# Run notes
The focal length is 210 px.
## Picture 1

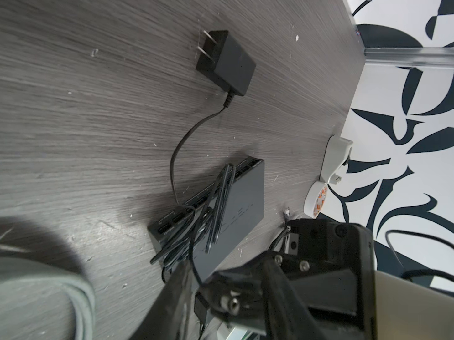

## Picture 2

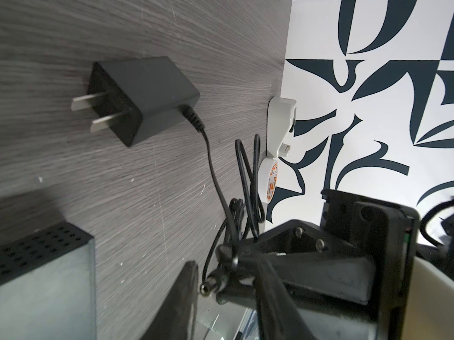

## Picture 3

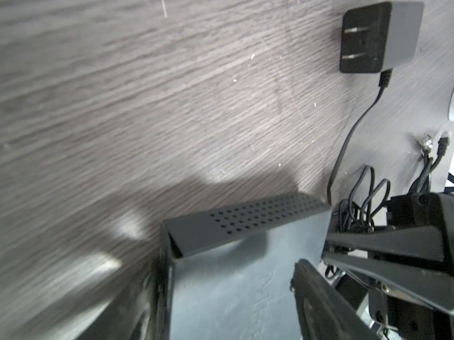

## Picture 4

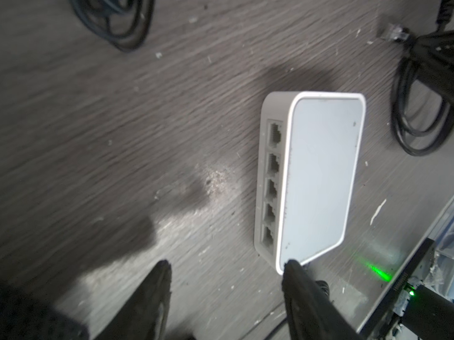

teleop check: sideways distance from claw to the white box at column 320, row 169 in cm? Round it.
right by 6 centimetres
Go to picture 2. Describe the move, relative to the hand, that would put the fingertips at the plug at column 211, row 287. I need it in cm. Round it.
left by 1 centimetre; down by 1 centimetre; forward by 0 centimetres
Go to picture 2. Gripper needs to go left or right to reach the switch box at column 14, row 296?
left
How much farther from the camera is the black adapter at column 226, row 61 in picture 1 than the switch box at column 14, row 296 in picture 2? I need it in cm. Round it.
10 centimetres
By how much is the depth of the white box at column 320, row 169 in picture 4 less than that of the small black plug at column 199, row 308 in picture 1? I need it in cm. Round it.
17 centimetres
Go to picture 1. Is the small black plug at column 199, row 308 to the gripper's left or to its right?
left
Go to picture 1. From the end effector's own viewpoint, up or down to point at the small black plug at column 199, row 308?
down
